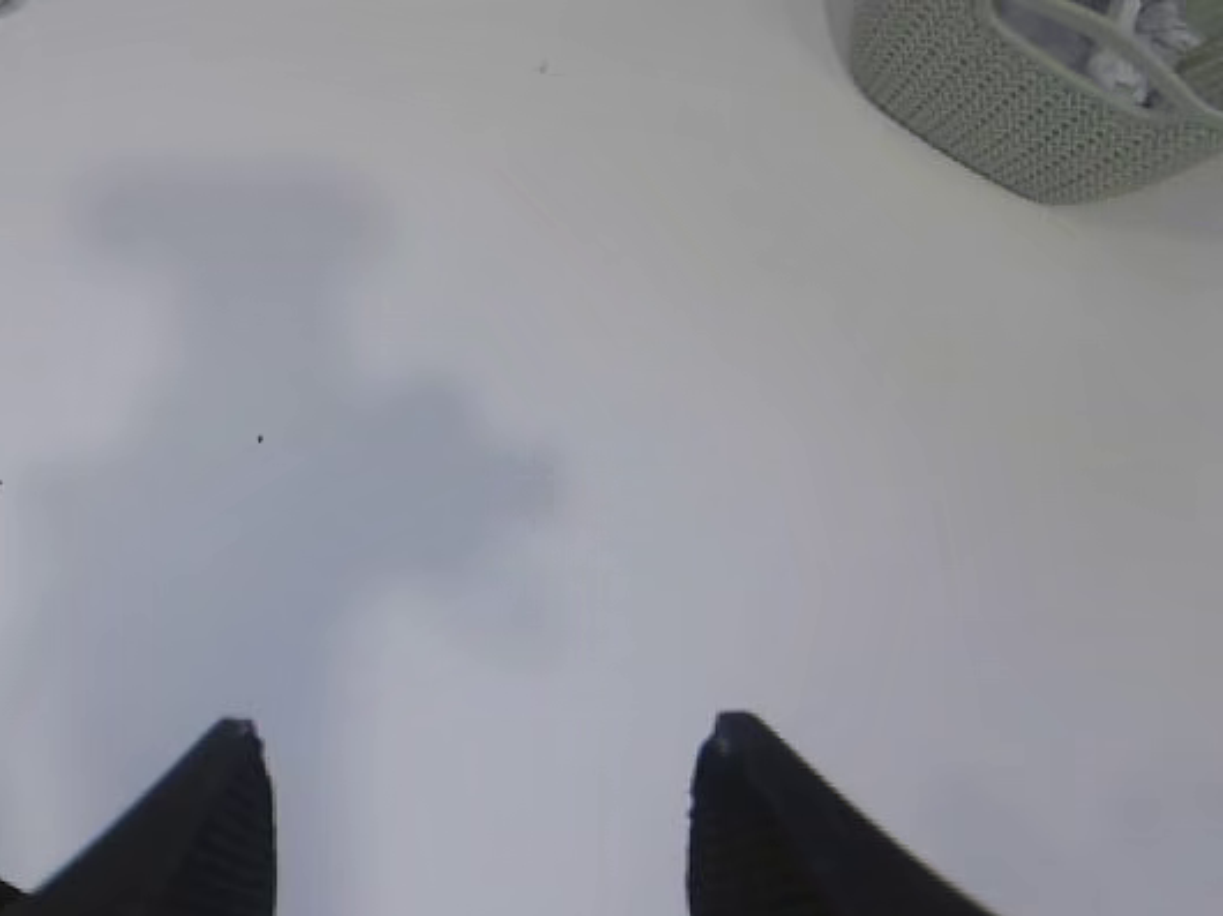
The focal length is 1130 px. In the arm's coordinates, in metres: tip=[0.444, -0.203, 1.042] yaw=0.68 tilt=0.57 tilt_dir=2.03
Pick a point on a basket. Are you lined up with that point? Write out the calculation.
Basket: at (942, 68)
Spot straight below the gripper: (359, 684)
Gap right in the picture ≈ 0.206 m
Gap up in the picture ≈ 0.217 m
Picture right, in the arm's axes = (cos(yaw), sin(yaw)) = (cos(0.68), sin(0.68)) = (0.778, 0.629)
Picture up, in the arm's axes = (-sin(yaw), cos(yaw)) = (-0.629, 0.778)
Move = gap right × picture right + gap up × picture up = 0.206 × (0.778, 0.629) + 0.217 × (-0.629, 0.778) = (0.024, 0.298) m
New position = tip + move = (0.444, -0.203) + (0.024, 0.298) = (0.468, 0.095) m
Length of the move = √(0.024² + 0.298²) = 0.299 m
Lined up (within 0.02 m)? 0.299 ≥ 0.02, so no
